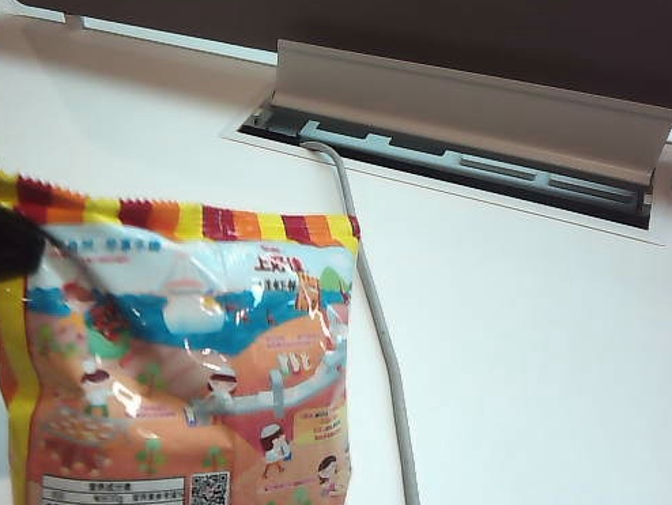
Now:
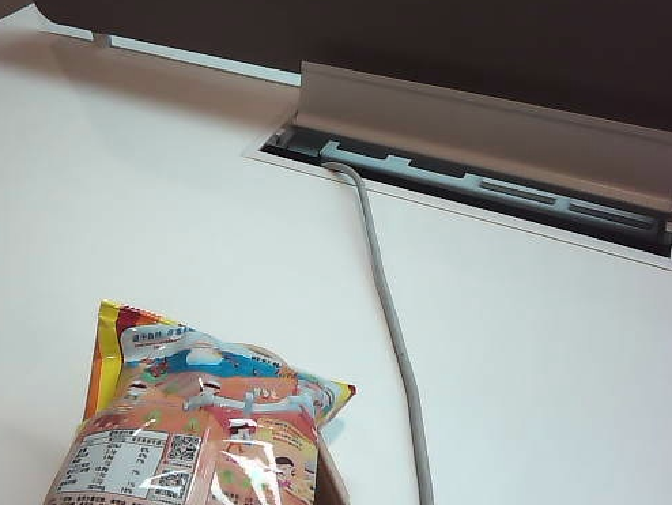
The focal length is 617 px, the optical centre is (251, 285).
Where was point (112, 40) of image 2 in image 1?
[84, 21]
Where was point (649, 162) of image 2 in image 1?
[628, 135]
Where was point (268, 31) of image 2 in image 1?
[244, 10]
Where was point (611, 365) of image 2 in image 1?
[592, 338]
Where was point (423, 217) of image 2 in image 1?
[404, 195]
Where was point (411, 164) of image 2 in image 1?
[391, 142]
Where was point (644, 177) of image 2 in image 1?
[622, 151]
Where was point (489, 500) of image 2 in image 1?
[472, 476]
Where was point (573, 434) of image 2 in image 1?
[555, 408]
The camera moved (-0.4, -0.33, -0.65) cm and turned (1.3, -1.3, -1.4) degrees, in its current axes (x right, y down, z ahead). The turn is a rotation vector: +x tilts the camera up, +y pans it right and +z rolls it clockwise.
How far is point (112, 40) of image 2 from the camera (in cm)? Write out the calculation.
Match in image 1: (84, 21)
Lens distortion: small
Without the rotation = (84, 21) rotated by (-1.3, 1.3, 1.4) degrees = (107, 35)
Parallax in x = 107 − 112 = -5 px, too small to triangulate
Depth by eye ≈ 83.5 cm
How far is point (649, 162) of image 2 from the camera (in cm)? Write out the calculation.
Match in image 1: (628, 135)
Lens distortion: small
Without the rotation = (628, 135) rotated by (-1.3, 1.3, 1.4) degrees = (649, 157)
Parallax in y = 157 − 162 = -5 px, too small to triangulate
Depth by eye ≈ 54.1 cm
